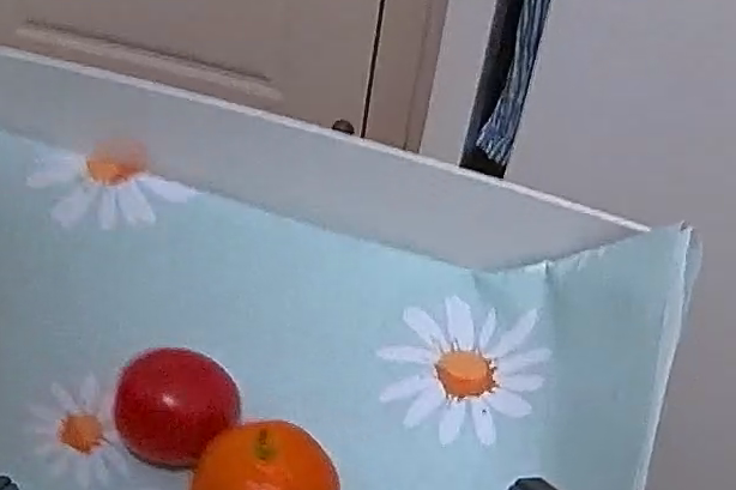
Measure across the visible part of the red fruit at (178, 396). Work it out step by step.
Actual span ~ 3.3 cm
Edge pixels: (126, 450), (213, 361)
Span in pixels = sqrt((213 - 126)**2 + (450 - 361)**2) = 124 px
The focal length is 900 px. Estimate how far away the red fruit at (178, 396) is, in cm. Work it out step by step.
Distance from the camera = focal length * actual span / span in pixels = 900 * 3.3 / 124 = 24.0 cm
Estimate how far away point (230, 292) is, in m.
0.285
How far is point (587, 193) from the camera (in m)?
0.345
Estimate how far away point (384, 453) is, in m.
0.245
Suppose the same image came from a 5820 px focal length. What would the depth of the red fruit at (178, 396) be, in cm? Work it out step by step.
Distance from the camera = focal length * actual span / span in pixels = 5820 * 3.3 / 124 = 154.9 cm
